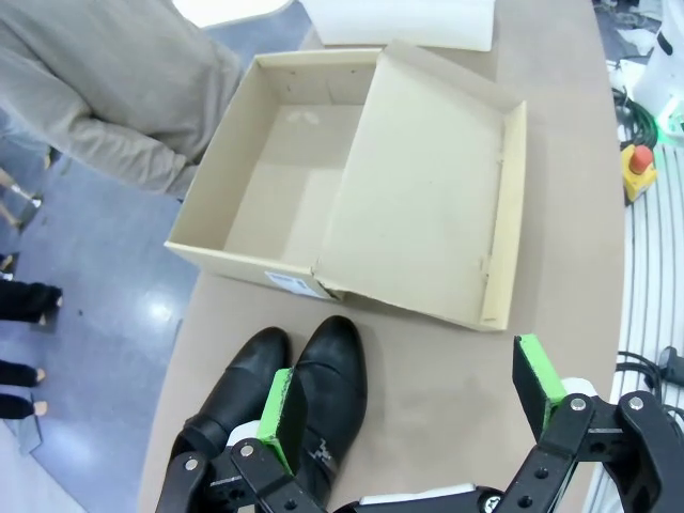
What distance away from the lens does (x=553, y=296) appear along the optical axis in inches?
17.06

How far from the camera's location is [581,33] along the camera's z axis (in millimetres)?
553

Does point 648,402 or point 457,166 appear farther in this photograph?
point 457,166

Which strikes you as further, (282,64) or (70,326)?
(70,326)

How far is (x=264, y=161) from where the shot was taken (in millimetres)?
612

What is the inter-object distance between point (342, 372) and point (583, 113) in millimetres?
529

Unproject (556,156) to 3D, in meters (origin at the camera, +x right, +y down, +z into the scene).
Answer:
(0.308, -0.154, 0.491)

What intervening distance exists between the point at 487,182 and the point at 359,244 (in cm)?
21.3

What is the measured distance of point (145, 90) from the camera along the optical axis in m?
0.576

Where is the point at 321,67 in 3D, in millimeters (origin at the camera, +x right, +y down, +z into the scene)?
(-35, -297, 539)

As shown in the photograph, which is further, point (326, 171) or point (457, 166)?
point (326, 171)

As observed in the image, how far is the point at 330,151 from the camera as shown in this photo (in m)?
0.587

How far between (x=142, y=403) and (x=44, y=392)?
0.937 metres

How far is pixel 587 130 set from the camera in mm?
491

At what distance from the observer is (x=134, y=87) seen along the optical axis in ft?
1.820

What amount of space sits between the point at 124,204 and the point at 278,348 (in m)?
2.020

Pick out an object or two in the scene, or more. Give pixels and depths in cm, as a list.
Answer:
- small white label (284,280): 43.7 cm
- shoes (322,369): 43.4 cm

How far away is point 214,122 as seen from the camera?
734 mm
